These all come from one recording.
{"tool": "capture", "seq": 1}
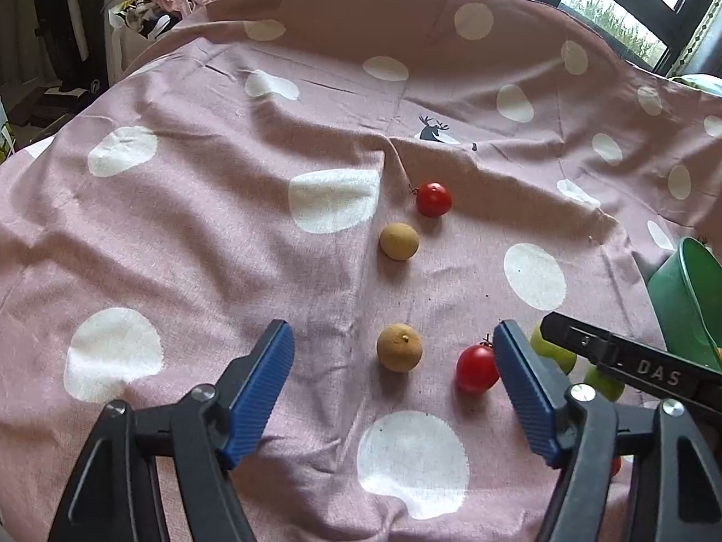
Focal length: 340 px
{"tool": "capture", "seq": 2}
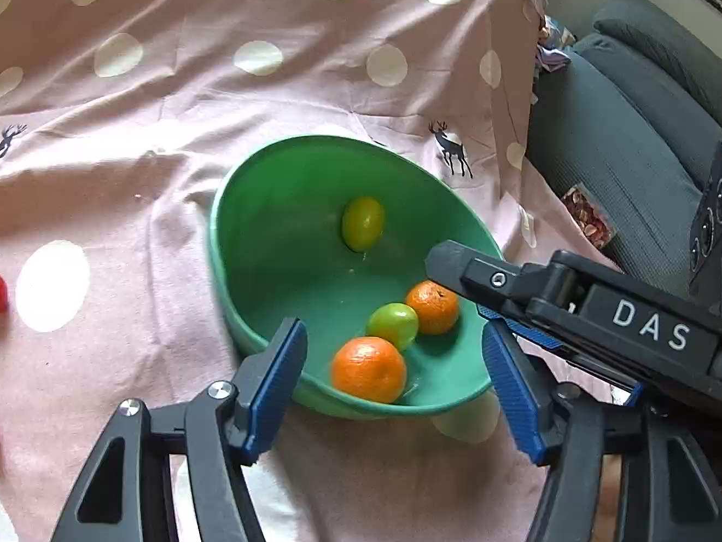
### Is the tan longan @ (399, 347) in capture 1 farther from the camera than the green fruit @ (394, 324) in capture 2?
no

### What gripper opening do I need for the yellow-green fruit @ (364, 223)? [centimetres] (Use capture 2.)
3.6

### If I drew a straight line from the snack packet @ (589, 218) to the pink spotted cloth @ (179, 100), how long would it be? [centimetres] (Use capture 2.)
65.8

